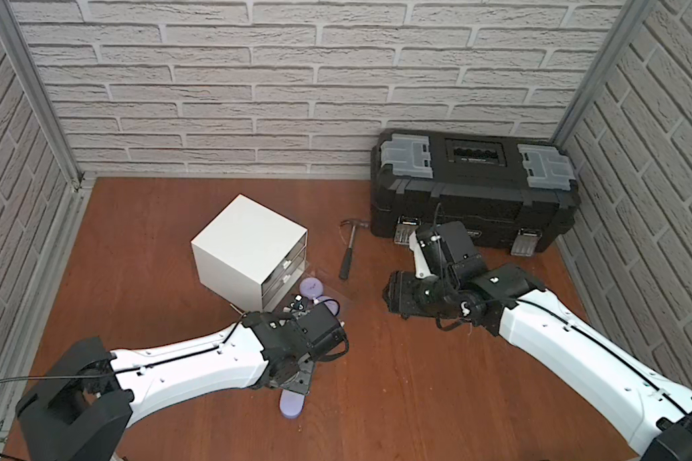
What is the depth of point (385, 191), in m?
0.992
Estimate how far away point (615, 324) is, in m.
0.978
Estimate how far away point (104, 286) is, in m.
1.026
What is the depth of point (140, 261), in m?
1.069
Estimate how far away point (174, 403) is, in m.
0.507
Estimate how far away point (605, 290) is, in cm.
100.7
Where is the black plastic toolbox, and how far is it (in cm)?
(430, 185), 98.0 cm
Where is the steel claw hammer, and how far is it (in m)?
(354, 224), 1.120 m
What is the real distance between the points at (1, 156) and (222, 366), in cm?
69.8
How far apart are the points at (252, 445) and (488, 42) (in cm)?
89.5
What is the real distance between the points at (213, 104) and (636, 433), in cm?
93.7
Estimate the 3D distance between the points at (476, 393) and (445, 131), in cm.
59.9
